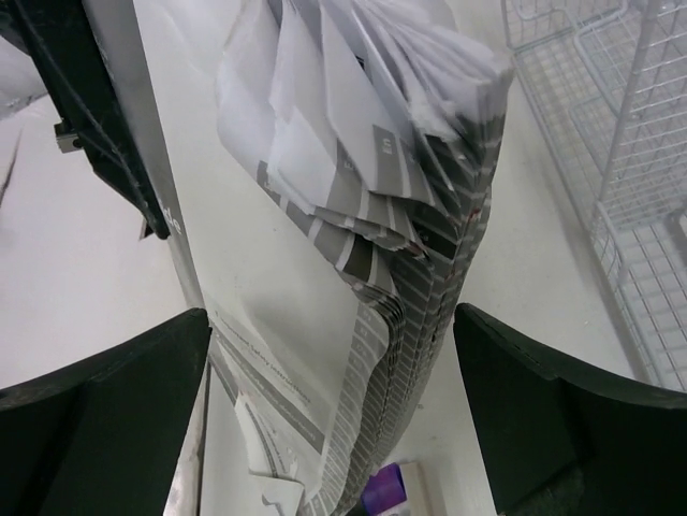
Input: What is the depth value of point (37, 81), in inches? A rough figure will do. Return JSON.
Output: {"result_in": 30}
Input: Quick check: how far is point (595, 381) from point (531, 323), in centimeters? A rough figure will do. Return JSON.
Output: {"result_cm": 25}
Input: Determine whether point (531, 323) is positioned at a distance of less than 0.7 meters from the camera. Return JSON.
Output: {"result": true}
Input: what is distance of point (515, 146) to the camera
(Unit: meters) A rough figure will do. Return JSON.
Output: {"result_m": 0.37}
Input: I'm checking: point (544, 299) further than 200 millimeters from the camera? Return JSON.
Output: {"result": true}
